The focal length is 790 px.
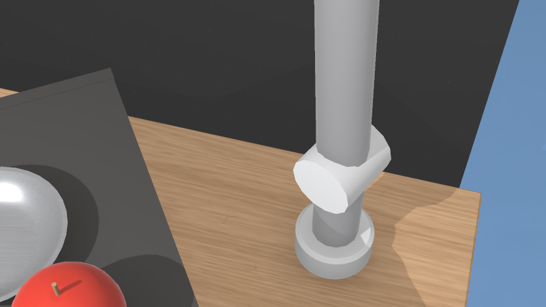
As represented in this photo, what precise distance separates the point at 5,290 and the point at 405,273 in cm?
38.2

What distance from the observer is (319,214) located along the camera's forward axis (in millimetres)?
675

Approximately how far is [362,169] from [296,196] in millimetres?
171

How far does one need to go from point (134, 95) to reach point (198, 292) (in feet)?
2.090

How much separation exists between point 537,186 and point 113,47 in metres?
0.879

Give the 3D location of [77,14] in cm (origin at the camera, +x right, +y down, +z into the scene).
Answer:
(-29.3, -20.8, 117.4)

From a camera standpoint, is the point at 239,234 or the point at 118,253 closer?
the point at 118,253

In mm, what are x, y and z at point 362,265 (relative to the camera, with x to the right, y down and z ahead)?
(82, 102, 718)

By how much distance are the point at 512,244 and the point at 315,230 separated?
0.887 m

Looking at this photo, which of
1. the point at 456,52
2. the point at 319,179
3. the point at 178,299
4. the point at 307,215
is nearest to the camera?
the point at 178,299

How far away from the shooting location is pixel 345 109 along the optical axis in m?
0.561

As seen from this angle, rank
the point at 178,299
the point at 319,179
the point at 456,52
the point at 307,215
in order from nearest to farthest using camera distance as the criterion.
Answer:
the point at 178,299 < the point at 319,179 < the point at 307,215 < the point at 456,52

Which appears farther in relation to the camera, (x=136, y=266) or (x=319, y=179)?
(x=319, y=179)

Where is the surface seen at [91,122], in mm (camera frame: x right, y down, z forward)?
(-130, -22, 562)

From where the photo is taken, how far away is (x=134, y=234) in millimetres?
504

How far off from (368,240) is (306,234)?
0.056 metres

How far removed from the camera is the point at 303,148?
127.5 cm

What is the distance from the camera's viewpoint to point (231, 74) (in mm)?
1182

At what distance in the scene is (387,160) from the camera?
639 mm

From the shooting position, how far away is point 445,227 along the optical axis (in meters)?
0.756

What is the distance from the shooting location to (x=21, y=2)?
1.188 metres

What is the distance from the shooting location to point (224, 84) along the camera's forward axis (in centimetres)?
120.5

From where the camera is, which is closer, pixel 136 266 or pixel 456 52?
pixel 136 266
